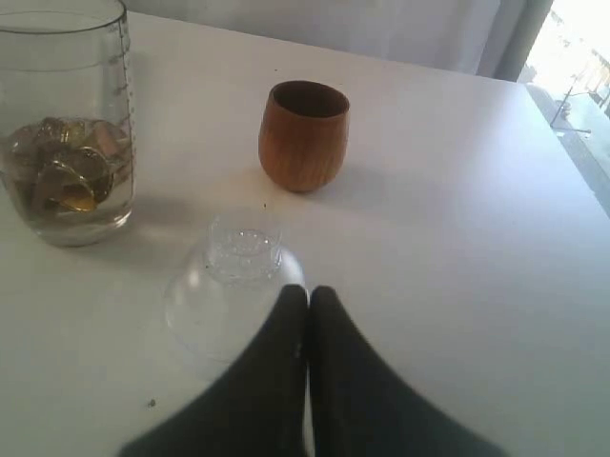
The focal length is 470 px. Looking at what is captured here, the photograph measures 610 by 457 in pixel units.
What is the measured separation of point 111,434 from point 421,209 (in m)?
0.30

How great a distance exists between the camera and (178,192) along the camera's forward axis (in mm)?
397

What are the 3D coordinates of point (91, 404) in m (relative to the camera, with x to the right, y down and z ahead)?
(-0.112, 0.103, 0.249)

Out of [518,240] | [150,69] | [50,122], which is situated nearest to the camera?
[50,122]

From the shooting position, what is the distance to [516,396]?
0.944ft

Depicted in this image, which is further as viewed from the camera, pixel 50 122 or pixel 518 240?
pixel 518 240

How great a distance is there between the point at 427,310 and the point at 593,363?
0.11 metres

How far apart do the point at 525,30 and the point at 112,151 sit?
72.4cm

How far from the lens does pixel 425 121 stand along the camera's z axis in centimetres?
56.8

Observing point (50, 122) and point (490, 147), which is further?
point (490, 147)

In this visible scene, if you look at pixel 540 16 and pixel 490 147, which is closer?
pixel 490 147

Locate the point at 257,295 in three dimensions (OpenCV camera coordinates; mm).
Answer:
(-28, 53, 281)

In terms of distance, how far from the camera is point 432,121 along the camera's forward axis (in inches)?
22.49

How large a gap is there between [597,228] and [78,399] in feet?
1.45

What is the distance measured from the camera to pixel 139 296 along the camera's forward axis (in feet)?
1.01

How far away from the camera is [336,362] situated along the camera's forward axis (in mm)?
81

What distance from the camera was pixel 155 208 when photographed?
377 mm

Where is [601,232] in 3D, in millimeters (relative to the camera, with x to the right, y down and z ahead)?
(274, 23, 437)

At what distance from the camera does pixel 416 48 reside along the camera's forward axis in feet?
2.47

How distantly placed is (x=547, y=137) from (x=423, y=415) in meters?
0.60

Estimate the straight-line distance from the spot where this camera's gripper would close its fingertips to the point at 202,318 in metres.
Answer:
0.18

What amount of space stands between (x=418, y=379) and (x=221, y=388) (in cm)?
24.2

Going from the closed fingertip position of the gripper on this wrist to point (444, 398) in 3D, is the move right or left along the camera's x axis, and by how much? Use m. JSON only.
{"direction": "right", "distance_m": 0.081}

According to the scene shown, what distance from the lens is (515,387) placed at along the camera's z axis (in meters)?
0.29

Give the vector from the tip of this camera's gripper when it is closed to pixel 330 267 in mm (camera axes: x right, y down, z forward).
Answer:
(18, 11, 232)

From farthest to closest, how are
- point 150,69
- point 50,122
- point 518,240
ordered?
point 150,69, point 518,240, point 50,122

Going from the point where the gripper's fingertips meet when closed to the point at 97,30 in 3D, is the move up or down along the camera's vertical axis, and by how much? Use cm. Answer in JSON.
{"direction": "up", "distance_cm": 12.3}
